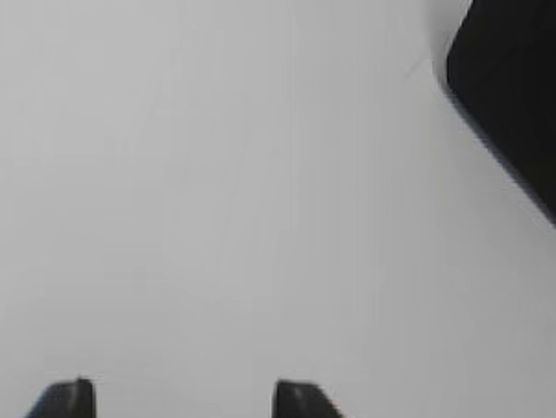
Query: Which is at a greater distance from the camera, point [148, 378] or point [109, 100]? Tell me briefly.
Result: Point [109, 100], it's more distant.
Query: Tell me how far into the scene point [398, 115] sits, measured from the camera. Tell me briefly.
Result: Somewhere near 50.2 centimeters.
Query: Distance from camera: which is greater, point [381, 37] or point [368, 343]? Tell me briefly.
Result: Point [381, 37].
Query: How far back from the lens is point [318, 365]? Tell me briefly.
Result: 39.5 centimeters.
